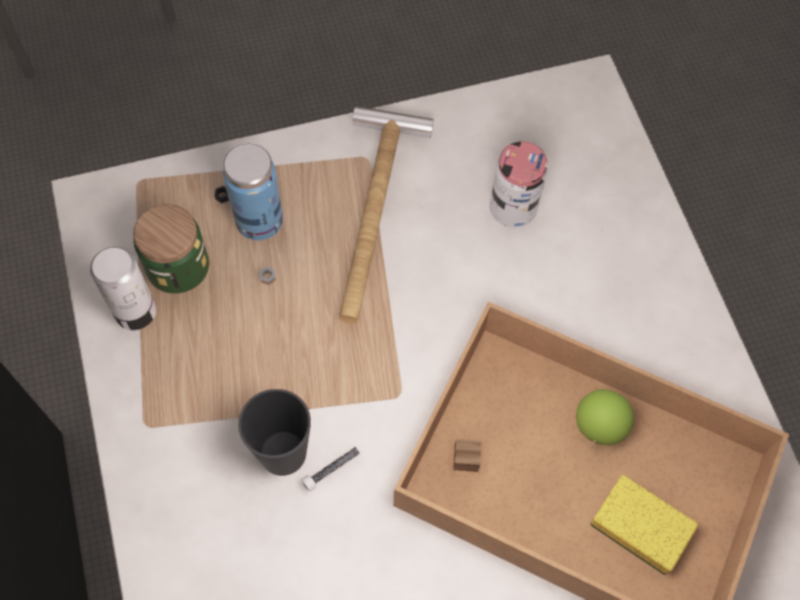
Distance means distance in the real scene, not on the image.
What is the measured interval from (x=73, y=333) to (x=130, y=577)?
4.044 feet

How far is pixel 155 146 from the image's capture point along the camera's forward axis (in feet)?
8.389

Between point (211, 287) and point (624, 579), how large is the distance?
24.60 inches

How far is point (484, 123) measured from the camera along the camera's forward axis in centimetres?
148.5

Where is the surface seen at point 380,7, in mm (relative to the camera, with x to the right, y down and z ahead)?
(-51, -764, 2753)

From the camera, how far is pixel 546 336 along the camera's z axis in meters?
1.279

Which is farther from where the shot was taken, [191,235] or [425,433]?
[191,235]

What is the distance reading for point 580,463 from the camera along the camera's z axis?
1.271 meters

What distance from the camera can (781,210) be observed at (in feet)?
8.229

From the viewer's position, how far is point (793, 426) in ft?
7.467

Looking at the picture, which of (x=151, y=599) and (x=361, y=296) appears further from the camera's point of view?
(x=361, y=296)

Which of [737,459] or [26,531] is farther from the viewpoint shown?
[26,531]

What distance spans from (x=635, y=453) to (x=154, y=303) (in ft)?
2.058

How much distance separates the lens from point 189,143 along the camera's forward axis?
2.562 meters

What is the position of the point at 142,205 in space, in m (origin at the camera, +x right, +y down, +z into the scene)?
(-0.346, -0.127, 1.418)

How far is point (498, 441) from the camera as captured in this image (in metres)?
1.282

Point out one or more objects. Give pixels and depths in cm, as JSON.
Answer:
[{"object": "jar", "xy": [171, 248], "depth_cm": 127.9}, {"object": "can", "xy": [123, 288], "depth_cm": 123.2}]

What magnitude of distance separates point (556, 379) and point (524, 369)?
0.042 m
